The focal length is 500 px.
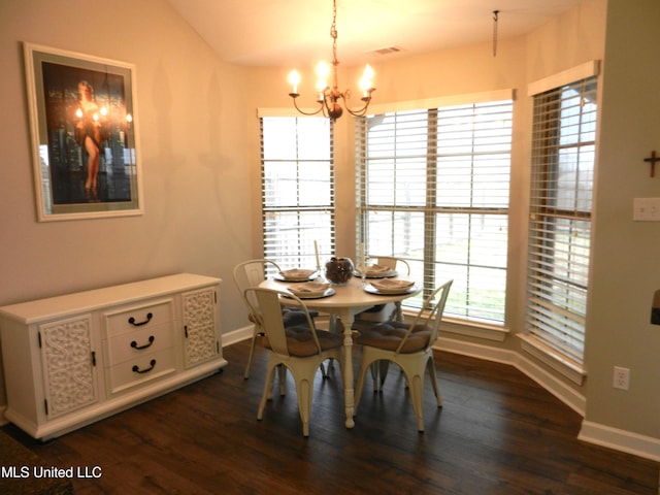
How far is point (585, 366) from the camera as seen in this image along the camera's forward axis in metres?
3.14

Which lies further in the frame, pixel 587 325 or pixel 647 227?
pixel 587 325

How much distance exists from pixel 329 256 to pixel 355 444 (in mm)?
2329

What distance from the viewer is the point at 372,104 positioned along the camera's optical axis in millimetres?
4621

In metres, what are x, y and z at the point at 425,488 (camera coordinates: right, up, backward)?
(0.46, -1.16, -2.39)

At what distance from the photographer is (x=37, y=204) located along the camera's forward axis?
3.12 metres

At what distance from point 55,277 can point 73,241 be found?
0.26m

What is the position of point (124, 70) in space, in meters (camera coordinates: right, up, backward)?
(-1.47, 1.26, -3.56)

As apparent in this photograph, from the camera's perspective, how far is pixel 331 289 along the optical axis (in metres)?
3.18

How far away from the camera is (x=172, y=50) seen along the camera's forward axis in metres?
3.89

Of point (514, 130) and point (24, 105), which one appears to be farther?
point (514, 130)

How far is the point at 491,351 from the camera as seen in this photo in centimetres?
414

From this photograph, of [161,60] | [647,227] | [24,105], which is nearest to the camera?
[647,227]

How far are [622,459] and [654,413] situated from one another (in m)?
0.29

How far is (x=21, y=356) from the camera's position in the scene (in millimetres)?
2848

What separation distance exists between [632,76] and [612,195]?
60 cm

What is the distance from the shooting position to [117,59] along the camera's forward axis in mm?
3518

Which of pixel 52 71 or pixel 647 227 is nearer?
pixel 647 227

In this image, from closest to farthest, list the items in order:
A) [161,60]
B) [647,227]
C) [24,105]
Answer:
[647,227] → [24,105] → [161,60]

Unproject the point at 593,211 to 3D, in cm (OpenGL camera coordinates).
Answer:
(161, 22, -305)

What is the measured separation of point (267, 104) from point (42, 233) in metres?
2.27

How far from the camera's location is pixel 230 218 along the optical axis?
452cm

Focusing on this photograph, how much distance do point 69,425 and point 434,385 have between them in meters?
2.23
